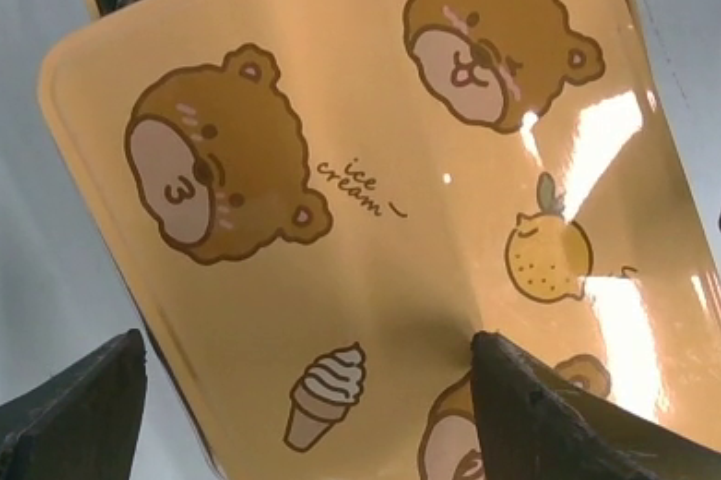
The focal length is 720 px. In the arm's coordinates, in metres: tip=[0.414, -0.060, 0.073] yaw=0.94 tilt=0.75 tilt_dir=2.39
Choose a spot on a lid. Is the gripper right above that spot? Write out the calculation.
Lid: pixel (378, 141)
Going straight down, the gripper lands at: (303, 347)
Error right in the picture: about 0.017 m
Error up in the picture: about 0.043 m
Picture right, in the arm's axes = (cos(yaw), sin(yaw)) = (cos(0.94), sin(0.94)) = (0.590, 0.808)
Picture up, in the arm's axes = (-sin(yaw), cos(yaw)) = (-0.808, 0.590)
Move = error right * picture right + error up * picture up = 0.017 * (0.590, 0.808) + 0.043 * (-0.808, 0.590) = (-0.025, 0.039) m
New position = tip + move = (0.414, -0.060) + (-0.025, 0.039) = (0.389, -0.021) m
Length of the move = sqrt((-0.025)^2 + 0.039^2) = 0.046 m
Lined up (within 0.02 m)? 0.046 >= 0.02, so no
